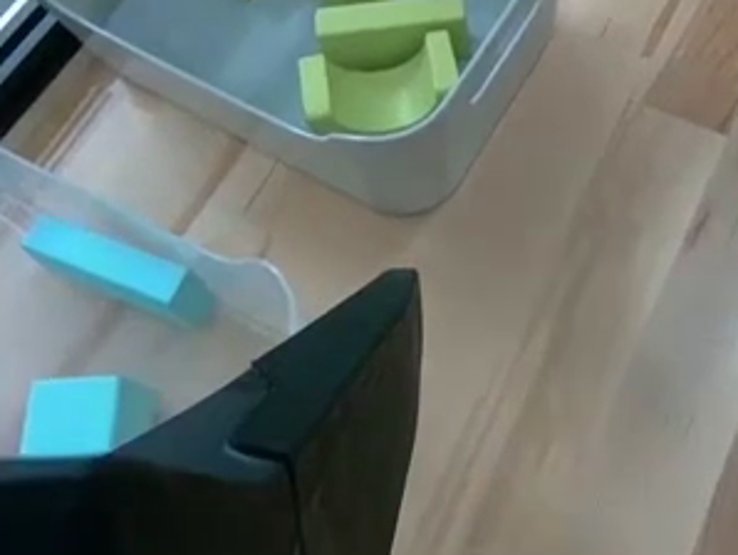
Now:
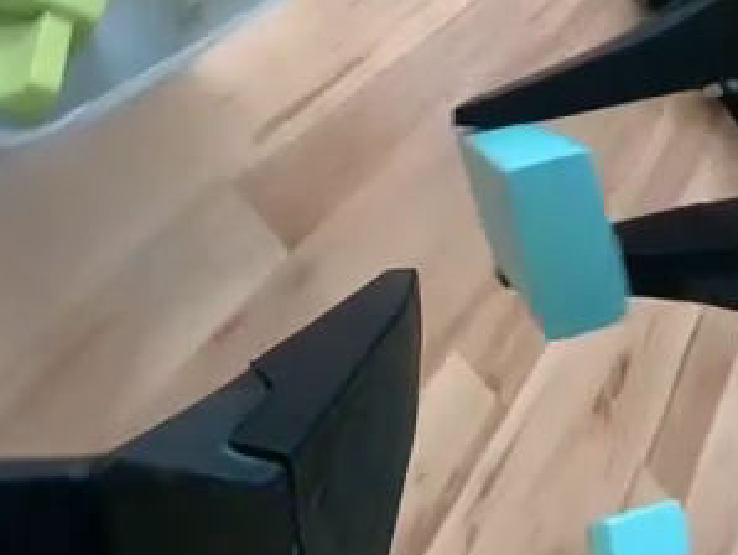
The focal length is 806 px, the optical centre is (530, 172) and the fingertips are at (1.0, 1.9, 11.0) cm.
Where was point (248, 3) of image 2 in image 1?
out of view
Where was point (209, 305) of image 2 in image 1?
[673, 208]
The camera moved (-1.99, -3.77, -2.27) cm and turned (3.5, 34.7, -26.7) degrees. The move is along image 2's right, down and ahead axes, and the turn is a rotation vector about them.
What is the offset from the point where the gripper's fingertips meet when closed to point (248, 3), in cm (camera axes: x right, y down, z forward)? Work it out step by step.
In image 1: out of view, so can't triangulate
Depth by eye ≈ 29.6 cm
Right of the camera = (x - centre x) * depth / focal length = (248 - 530) * 29.6 / 806 = -10.4 cm
Down from the camera = (y - centre y) * depth / focal length = (3 - 172) * 29.6 / 806 = -6.2 cm
From the fingertips = (right, down, depth) - fingertips = (-10.4, -6.2, 29.6) - (1.0, 1.9, 11.0) = (-11.4, -8.1, 18.6) cm
If I closed now, would that point be between the fingertips? no
